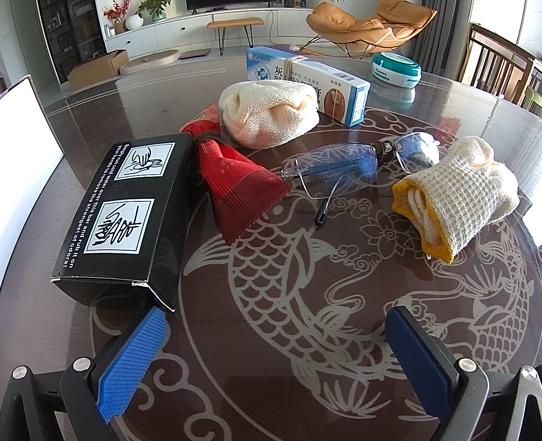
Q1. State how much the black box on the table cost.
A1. The photo doesn't show what the black box cost, so I can't tell.

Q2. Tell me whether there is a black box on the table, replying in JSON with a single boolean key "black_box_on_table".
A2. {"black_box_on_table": true}

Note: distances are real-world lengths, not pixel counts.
Q3. Compute the norm of the vector from point (290,359) to point (192,225).
A3. about 9.5 cm

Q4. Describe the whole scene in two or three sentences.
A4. A glossy dark brown table decorated with a pale fish-scale and swirl pattern holds a black box with white label squares, a shiny red wrapper, two crumpled whitish cloths, a clear bluish plastic object, a blue-and-white box and a round teal-and-white container. Two gripper fingers with blue pads reach in from the bottom of the view. In the background are a tan chair, a wooden chair, a small stool and a white cabinet with plants on it.

